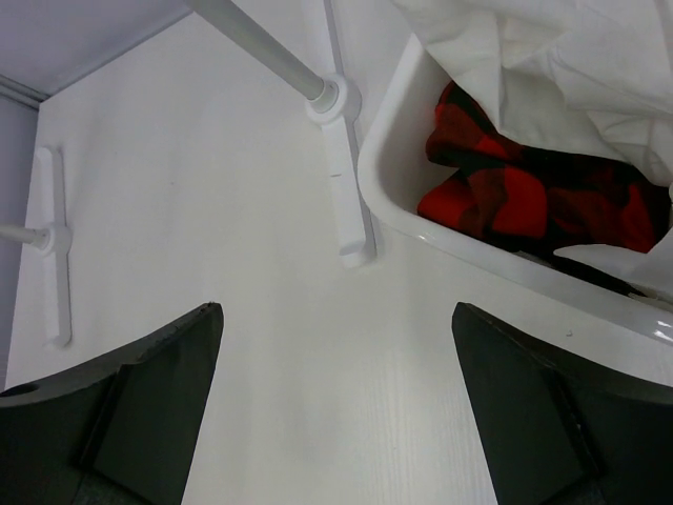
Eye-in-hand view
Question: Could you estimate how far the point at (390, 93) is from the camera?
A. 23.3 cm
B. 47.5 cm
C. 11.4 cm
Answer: A.

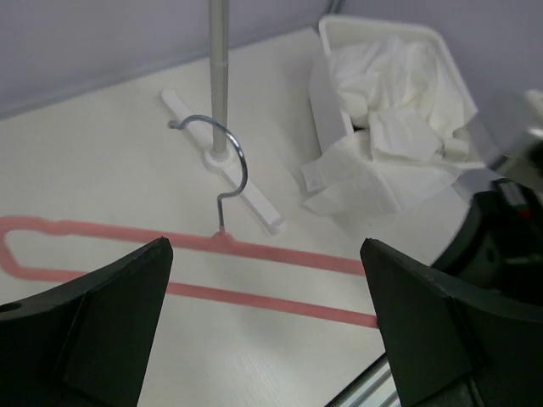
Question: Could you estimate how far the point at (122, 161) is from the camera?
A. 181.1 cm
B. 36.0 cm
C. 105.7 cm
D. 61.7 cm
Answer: D.

